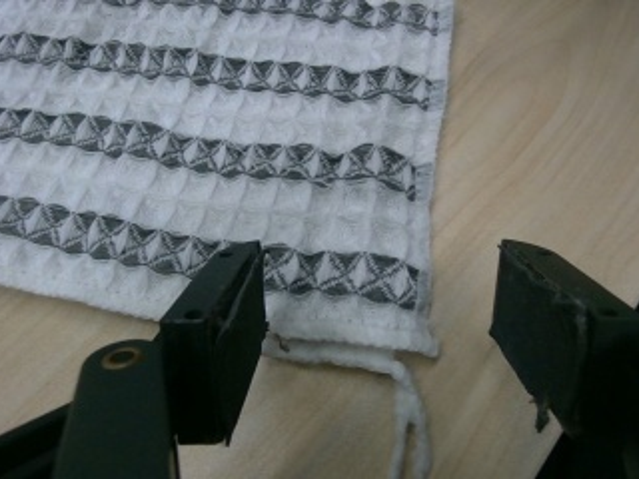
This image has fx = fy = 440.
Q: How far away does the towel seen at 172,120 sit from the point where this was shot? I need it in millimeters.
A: From the lens, the towel seen at 172,120 is about 148 mm away.
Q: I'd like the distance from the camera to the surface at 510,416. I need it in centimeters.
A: Seen from the camera, the surface at 510,416 lies at a depth of 10 cm.
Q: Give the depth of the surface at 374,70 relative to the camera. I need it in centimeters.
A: Measured from the camera, the surface at 374,70 is 15 cm away.
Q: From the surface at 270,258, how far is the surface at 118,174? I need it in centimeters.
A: Taking depth into account, the surface at 270,258 and the surface at 118,174 are 6 cm apart.
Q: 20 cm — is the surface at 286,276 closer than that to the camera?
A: Yes
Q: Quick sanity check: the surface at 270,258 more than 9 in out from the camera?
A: No
